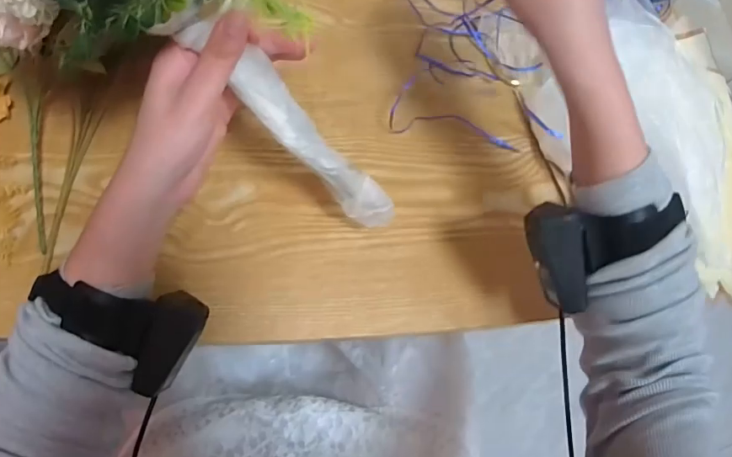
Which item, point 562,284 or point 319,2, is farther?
point 319,2

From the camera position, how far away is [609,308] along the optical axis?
0.30 m

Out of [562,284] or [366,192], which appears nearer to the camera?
[562,284]

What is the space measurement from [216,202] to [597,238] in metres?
0.27

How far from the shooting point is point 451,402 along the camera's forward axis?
0.54 m

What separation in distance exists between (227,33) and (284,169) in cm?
14.7

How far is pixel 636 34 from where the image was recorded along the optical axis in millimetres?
476

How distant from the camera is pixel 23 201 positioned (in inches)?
13.27

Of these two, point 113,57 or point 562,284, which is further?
point 113,57

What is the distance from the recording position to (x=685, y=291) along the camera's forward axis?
276mm

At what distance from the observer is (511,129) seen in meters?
0.46

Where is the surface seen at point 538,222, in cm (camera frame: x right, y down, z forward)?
(10.5, -0.3, 30.4)

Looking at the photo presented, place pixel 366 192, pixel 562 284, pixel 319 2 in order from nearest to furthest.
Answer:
pixel 562 284 → pixel 366 192 → pixel 319 2

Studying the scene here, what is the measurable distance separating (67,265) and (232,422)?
0.28 meters

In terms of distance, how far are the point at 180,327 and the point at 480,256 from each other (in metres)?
0.24

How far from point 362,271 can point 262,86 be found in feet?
0.54

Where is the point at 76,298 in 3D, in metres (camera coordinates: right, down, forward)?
(-0.171, 0.043, 0.271)

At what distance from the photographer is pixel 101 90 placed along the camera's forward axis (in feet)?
1.19

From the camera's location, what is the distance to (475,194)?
43.2 cm

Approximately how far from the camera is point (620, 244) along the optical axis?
0.938ft

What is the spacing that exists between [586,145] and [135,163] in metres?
0.26

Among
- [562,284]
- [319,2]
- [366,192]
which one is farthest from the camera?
[319,2]

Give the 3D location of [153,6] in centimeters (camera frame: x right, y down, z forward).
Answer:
(-9.6, -10.2, 20.6)
